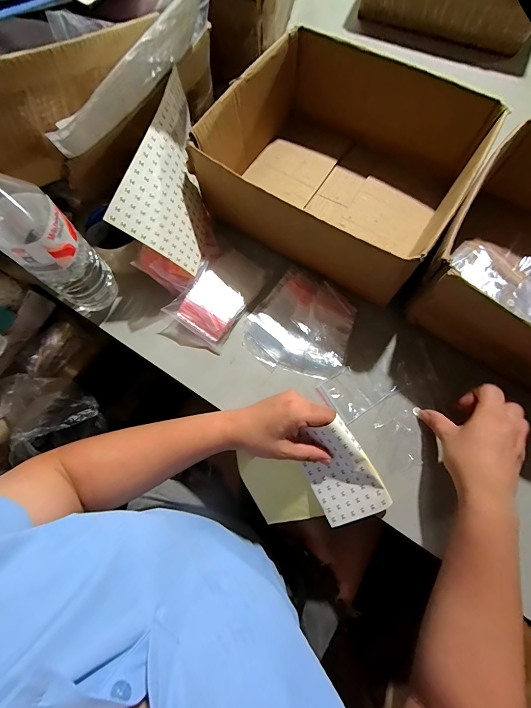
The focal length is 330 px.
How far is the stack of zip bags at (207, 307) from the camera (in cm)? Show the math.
Edge pixels: (241, 254), (180, 344)
Physical span: about 14.9 cm
Span in pixels = sqrt((241 - 180)^2 + (344 - 254)^2) = 109 px
Distance from the camera = focal length * physical span / span in pixels = 330 * 14.9 / 109 = 45.1 cm
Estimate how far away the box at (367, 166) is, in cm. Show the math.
Edge pixels: (223, 93), (454, 215)
Physical span: about 35.4 cm
Span in pixels = sqrt((454 - 223)^2 + (215 - 93)^2) = 261 px
Distance from the camera = focal length * physical span / span in pixels = 330 * 35.4 / 261 = 44.8 cm
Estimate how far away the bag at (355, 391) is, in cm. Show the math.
Edge pixels: (327, 403), (389, 360)
Physical span: about 9.7 cm
Span in pixels = sqrt((389 - 327)^2 + (403 - 360)^2) = 75 px
Distance from the camera = focal length * physical span / span in pixels = 330 * 9.7 / 75 = 42.7 cm
